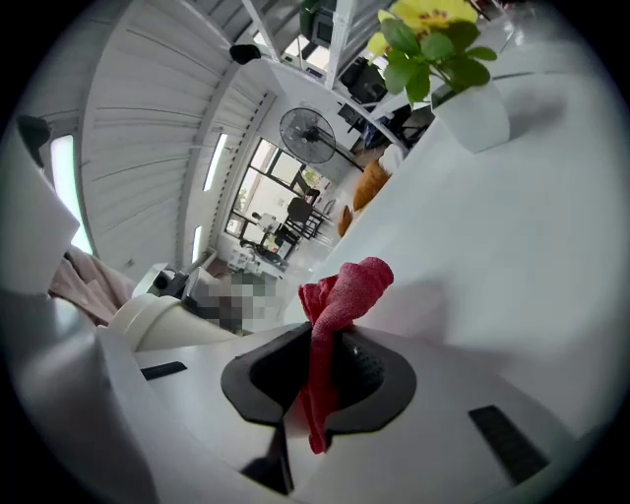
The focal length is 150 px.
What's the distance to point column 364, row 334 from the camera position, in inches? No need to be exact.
3 inches.

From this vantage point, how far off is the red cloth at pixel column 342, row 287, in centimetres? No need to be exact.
10 centimetres.

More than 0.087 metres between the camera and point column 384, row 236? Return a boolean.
True

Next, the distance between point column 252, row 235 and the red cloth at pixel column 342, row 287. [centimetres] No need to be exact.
484 centimetres.

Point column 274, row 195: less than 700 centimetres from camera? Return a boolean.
True

